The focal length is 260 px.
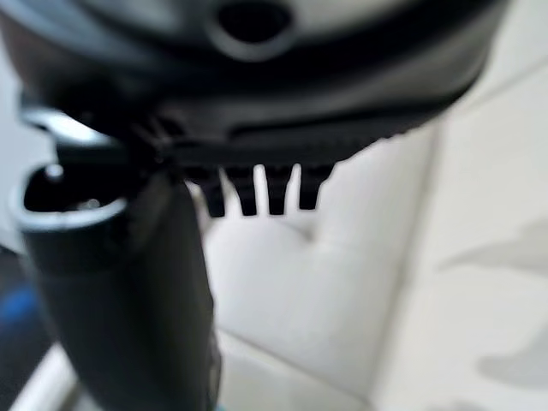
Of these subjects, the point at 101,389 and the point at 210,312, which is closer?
the point at 101,389

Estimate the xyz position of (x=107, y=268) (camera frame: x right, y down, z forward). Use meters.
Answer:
(-0.039, 0.013, 0.061)

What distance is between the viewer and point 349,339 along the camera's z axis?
39.3 cm

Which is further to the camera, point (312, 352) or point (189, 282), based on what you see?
point (312, 352)

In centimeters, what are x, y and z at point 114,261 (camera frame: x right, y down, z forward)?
(-3.7, 1.1, 6.1)

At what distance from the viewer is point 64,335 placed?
63 millimetres

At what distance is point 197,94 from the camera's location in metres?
0.050

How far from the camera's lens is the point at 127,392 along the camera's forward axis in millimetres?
76

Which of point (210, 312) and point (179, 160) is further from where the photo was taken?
point (210, 312)

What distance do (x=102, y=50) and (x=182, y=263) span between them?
56 millimetres

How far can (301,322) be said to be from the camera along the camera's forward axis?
16.28 inches

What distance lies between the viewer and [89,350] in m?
0.066

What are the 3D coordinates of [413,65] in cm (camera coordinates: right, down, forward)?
(2.6, -2.8, 4.8)

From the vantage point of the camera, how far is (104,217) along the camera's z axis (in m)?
0.058

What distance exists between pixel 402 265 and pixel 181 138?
454 mm

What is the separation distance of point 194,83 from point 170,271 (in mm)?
51

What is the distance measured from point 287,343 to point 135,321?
14.89 inches

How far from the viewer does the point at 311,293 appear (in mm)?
436

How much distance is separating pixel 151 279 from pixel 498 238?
0.517 metres

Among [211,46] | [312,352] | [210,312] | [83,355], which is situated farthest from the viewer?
[312,352]

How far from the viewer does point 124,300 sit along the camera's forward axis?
6.5cm

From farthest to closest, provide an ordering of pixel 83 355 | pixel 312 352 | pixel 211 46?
pixel 312 352 > pixel 83 355 > pixel 211 46

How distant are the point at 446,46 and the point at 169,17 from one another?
0.154ft
